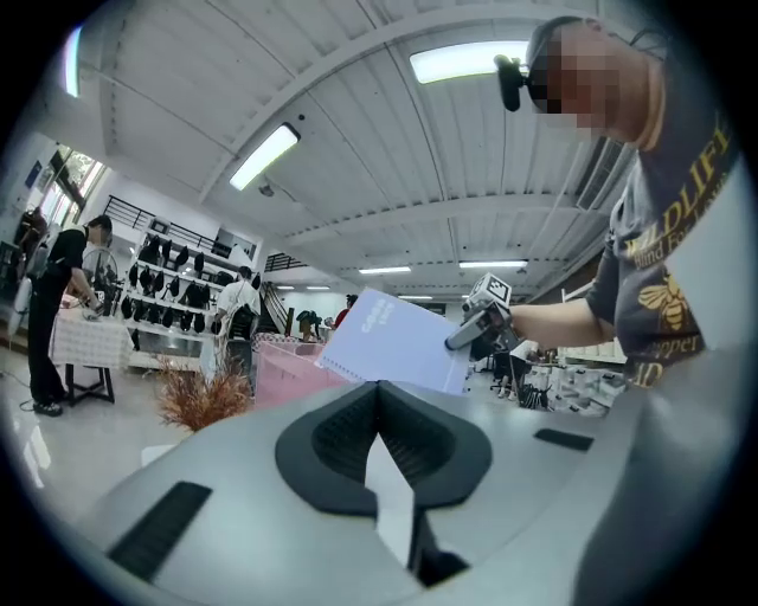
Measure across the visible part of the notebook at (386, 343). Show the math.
Actual size ≈ 24.7 cm
Edge pixels: (340, 326), (465, 374)
Size in the image = √((465 − 340)² + (374 − 326)²) = 134 px
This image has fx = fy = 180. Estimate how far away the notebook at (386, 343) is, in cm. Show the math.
Depth = focal length × actual size / size in the image = 180 × 24.7 / 134 = 33.2 cm
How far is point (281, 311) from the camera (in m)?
6.16
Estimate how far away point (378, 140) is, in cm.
138.0
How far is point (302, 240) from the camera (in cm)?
330.1
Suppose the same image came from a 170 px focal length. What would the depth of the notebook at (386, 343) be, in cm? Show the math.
Depth = focal length × actual size / size in the image = 170 × 24.7 / 134 = 31.3 cm
